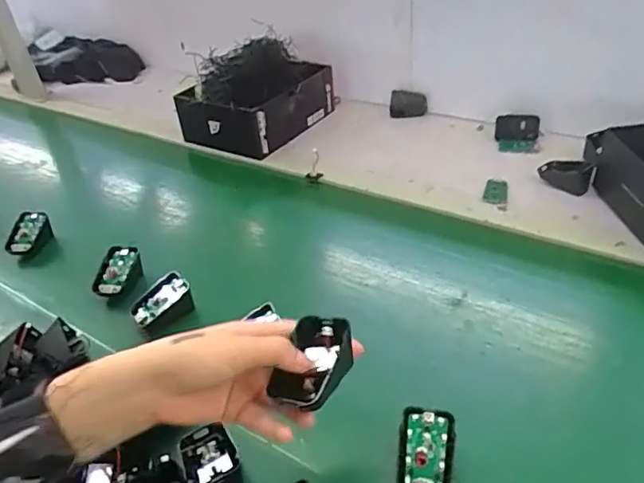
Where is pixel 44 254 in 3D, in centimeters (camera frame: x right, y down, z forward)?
(-40.6, 1.9, 78.1)

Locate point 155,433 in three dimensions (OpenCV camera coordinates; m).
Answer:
(-0.143, 0.165, 0.460)

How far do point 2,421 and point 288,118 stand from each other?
2.301 ft

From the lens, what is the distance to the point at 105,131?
44.55 inches

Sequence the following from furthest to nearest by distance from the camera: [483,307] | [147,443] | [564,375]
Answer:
1. [483,307]
2. [564,375]
3. [147,443]

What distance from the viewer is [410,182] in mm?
831

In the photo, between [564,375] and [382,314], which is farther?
[382,314]

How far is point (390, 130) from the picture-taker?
1.015 meters

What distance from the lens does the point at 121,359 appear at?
35.5cm

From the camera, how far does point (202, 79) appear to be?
956 millimetres

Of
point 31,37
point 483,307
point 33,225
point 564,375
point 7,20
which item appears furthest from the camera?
point 31,37

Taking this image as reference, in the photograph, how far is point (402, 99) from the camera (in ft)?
3.181

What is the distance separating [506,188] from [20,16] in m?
1.696

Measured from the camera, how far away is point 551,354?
0.533 m

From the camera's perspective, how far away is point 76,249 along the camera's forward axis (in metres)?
1.368

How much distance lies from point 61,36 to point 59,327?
1.296 m

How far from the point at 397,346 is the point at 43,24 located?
1633 millimetres

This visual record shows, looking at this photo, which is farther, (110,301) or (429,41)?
(429,41)

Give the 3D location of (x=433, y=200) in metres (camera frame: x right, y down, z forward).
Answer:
(0.163, -0.060, 0.784)

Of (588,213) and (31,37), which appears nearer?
(588,213)

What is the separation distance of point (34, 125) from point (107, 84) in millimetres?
246

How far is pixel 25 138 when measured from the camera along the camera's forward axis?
4.120 feet

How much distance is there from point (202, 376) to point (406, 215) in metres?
0.485
